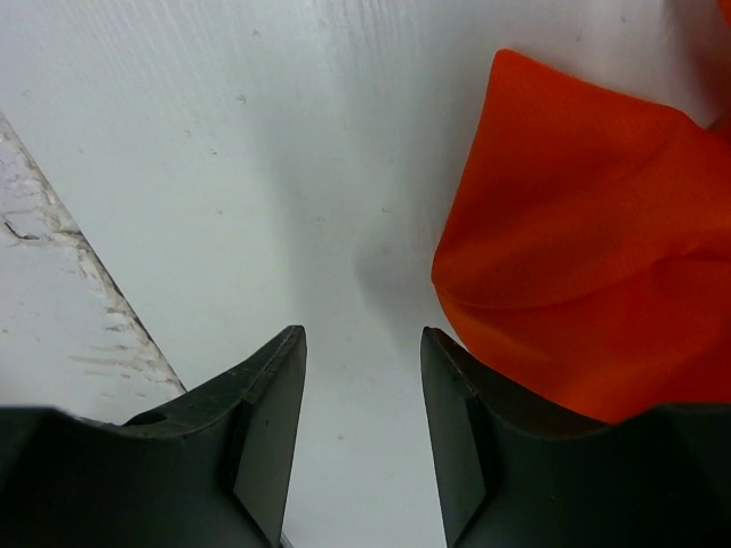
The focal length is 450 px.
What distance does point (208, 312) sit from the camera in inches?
8.60

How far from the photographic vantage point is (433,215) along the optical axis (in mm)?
154

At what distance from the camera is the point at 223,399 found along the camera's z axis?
8.5 centimetres

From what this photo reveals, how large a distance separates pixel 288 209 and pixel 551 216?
0.092 meters

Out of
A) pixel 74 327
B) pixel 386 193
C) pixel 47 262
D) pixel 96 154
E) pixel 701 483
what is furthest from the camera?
pixel 74 327

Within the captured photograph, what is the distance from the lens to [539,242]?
12.4 centimetres

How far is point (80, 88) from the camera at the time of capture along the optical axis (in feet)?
0.517

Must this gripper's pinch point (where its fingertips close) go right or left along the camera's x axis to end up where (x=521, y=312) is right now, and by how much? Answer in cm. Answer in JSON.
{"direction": "right", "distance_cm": 4.6}

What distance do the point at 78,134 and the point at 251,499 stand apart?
6.13 inches

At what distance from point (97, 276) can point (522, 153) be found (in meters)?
0.202

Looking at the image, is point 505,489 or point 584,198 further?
point 584,198

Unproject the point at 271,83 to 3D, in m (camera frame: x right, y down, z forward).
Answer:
(-0.028, -0.059, 0.139)

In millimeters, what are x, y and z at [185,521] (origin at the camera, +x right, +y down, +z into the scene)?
(-24, 34, 60)

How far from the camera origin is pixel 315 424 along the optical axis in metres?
0.258

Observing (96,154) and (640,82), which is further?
(96,154)

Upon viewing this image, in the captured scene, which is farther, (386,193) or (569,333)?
(386,193)

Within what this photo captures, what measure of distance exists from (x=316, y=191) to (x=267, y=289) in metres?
0.058

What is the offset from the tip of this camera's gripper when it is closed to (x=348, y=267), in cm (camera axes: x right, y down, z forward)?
(-0.5, -2.3, 2.9)

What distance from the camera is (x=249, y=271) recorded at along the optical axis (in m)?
0.194

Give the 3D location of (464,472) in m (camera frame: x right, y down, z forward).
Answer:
(0.020, 0.039, 0.087)

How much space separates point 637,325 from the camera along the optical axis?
0.118 meters

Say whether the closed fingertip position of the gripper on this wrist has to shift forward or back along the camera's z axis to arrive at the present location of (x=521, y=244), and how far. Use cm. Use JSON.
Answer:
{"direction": "back", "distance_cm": 2.3}

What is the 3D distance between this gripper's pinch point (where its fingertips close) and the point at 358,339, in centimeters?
5.5

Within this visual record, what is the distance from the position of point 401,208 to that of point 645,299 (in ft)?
0.256

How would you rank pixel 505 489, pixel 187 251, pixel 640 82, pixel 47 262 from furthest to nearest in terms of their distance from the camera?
pixel 47 262 → pixel 187 251 → pixel 640 82 → pixel 505 489

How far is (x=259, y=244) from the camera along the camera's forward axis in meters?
0.183

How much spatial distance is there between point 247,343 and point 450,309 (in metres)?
0.120
